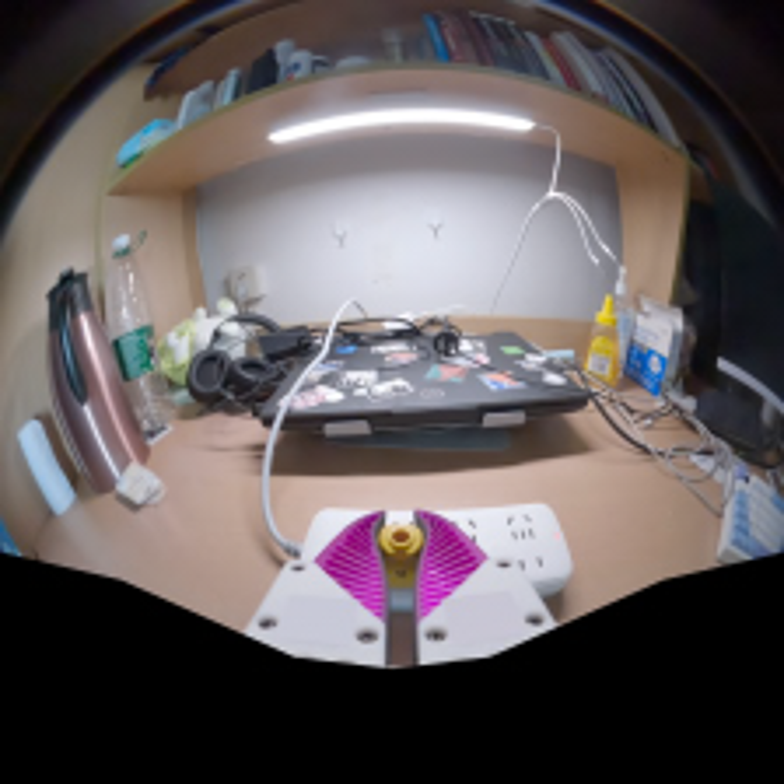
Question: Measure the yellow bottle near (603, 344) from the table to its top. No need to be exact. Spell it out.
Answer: Thirteen centimetres.

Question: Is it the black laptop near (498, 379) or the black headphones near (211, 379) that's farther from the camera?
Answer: The black headphones.

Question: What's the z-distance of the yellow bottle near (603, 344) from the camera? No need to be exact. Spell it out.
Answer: Thirty-nine centimetres.

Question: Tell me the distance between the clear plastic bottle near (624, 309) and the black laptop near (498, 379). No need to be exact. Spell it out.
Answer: Thirty-three centimetres.

